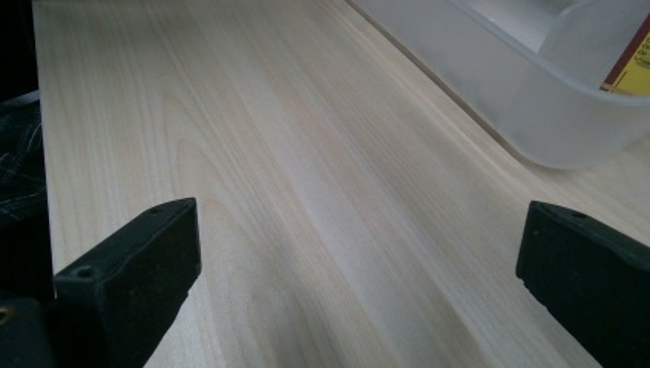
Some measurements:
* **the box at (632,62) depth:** 0.13 meters
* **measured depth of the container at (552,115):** 0.13 meters
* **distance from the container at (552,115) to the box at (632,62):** 0.04 meters
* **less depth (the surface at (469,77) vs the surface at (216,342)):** the surface at (216,342)
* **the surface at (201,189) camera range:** 0.16 meters
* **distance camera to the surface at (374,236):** 0.14 meters
